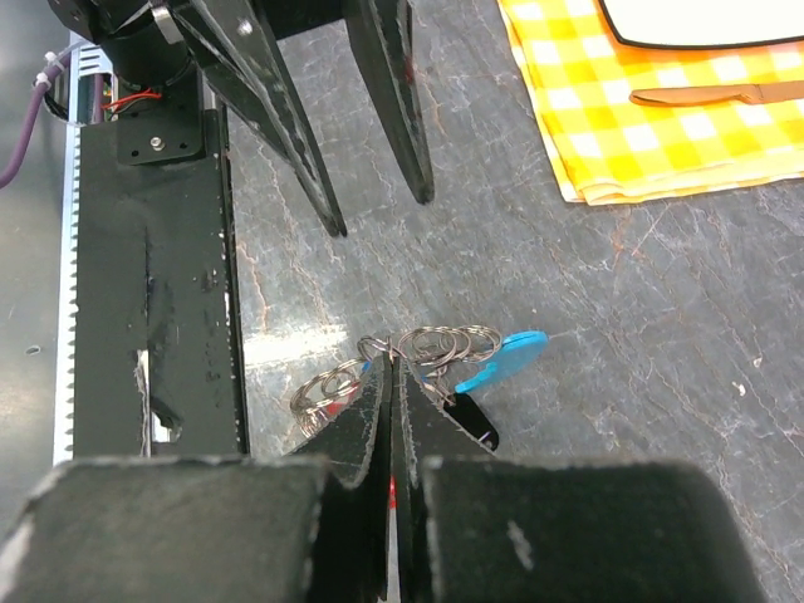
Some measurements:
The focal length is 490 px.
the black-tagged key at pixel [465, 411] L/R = right
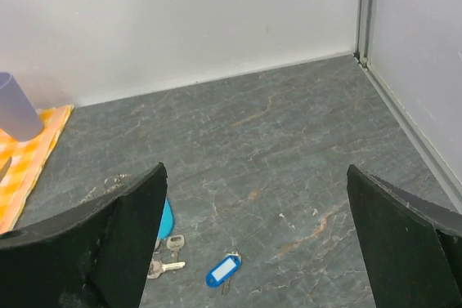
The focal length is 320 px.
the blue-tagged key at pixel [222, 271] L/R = left
